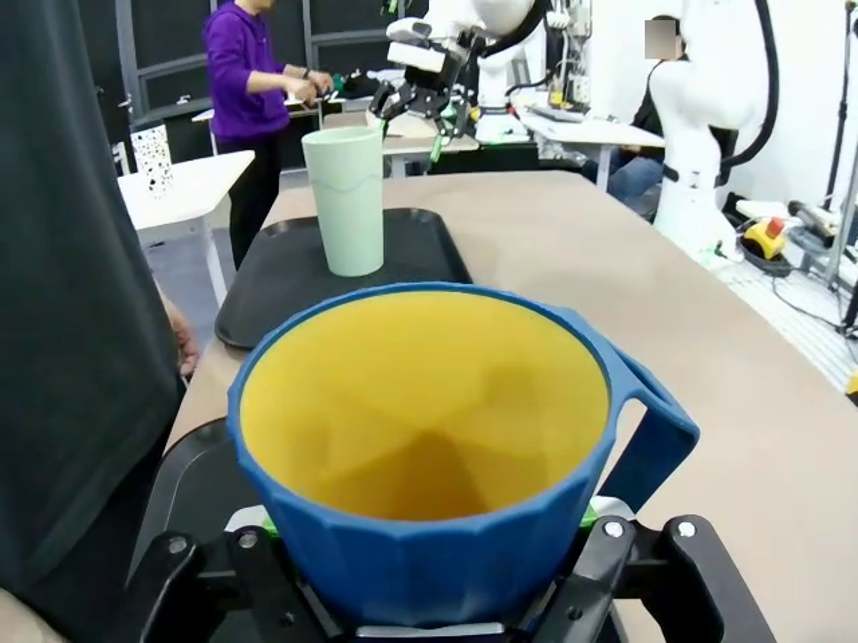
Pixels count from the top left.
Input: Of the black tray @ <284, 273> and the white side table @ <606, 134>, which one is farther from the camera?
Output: the white side table
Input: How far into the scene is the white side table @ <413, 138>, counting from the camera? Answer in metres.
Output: 1.791 meters
